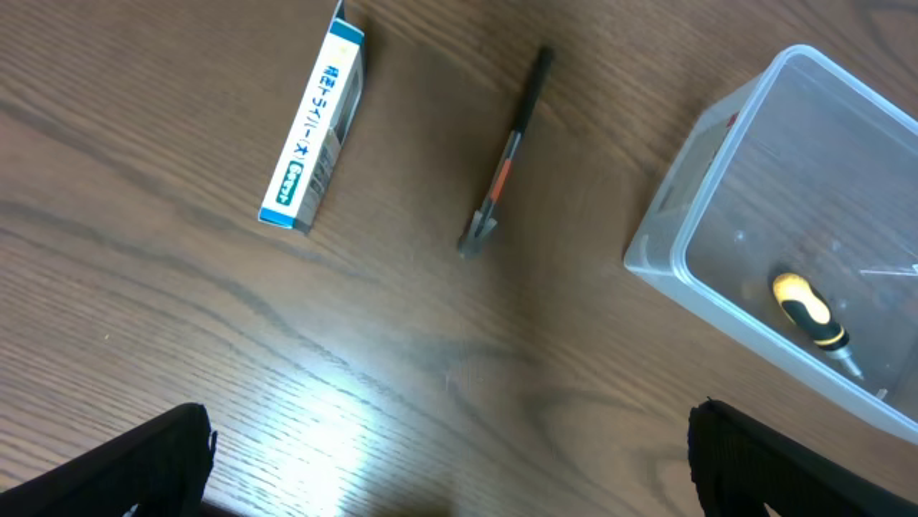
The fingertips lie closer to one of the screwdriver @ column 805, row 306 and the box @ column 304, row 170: the box.
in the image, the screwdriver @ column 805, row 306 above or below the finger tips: Above.
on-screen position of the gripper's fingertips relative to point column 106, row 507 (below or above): Above.
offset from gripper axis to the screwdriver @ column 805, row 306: Right by 28.9 cm; down by 13.4 cm.
